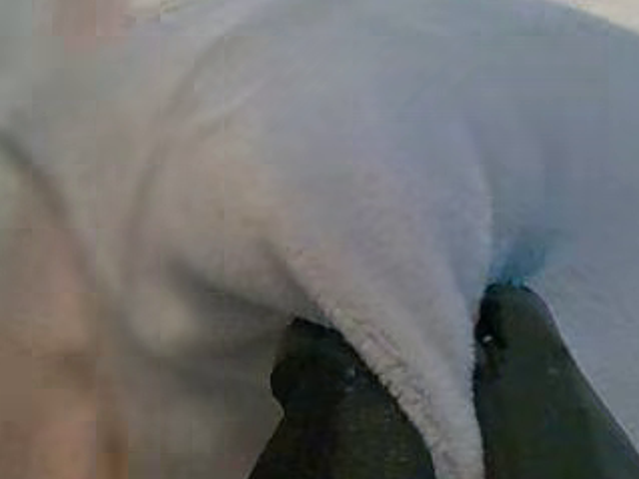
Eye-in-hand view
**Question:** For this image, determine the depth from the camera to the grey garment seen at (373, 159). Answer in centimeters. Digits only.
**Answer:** 8.5

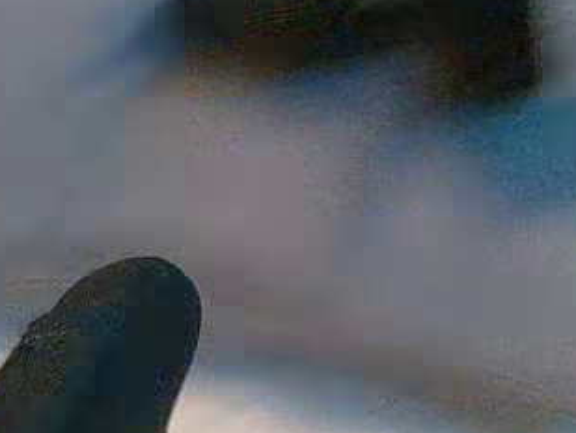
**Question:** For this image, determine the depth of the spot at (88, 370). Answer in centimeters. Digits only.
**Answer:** 7.2

